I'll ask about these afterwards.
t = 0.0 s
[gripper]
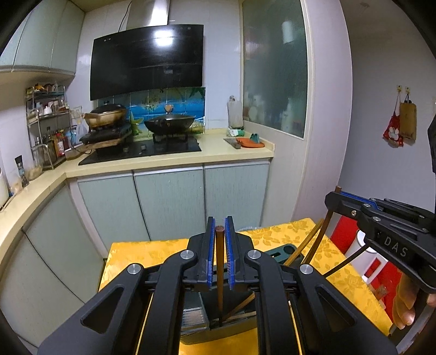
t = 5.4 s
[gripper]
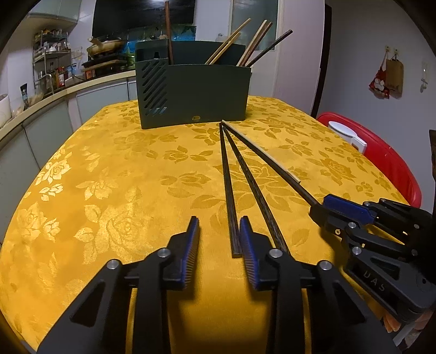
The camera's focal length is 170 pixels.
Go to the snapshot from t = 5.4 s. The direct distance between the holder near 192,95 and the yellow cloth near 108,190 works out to 213 mm.
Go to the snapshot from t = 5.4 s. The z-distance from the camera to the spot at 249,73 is 273 mm.
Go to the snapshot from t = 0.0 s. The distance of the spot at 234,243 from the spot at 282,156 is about 821 mm.
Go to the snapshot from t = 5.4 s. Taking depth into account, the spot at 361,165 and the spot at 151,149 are 376 mm apart.
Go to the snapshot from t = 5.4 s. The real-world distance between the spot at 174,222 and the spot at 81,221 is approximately 96 mm.
